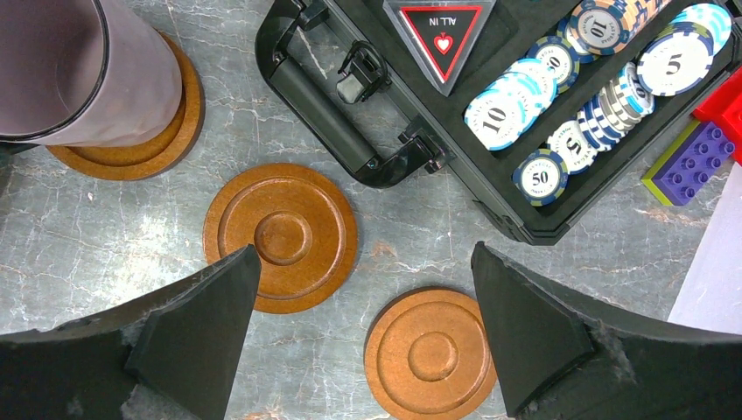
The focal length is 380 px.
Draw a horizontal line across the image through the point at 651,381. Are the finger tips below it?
no
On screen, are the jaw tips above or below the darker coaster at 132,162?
below
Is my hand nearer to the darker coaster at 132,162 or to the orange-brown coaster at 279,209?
orange-brown coaster
